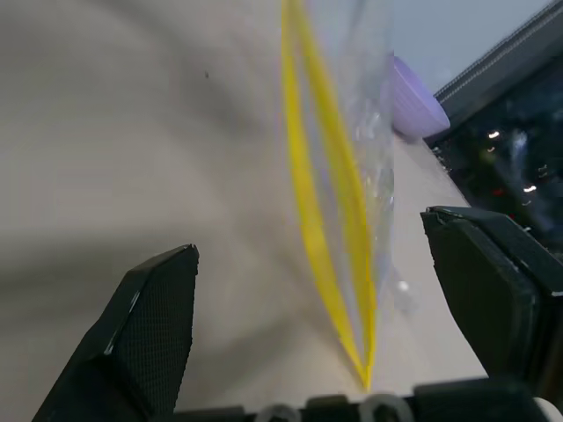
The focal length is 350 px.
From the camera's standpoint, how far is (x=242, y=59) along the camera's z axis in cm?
25.1

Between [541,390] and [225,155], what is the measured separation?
6.21 inches

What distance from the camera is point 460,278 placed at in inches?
3.09

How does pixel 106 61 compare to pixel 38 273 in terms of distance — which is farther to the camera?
pixel 106 61

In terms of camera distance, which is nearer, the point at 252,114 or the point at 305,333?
the point at 305,333

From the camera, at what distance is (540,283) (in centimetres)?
5.8

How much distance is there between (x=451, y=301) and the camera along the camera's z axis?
3.34 inches

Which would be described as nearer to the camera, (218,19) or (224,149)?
(224,149)

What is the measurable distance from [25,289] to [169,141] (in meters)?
0.089

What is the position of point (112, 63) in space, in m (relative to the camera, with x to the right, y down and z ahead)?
(-0.075, -0.068, 0.159)

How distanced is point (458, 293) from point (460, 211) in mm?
20

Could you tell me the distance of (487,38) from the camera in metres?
0.650

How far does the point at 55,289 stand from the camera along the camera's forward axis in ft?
0.325

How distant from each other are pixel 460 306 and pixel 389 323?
0.498 feet

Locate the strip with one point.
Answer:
[318,249]

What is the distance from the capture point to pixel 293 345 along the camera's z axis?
0.153m

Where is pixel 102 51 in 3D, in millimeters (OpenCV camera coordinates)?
(-79, -73, 158)

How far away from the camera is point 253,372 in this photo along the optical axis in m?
0.132
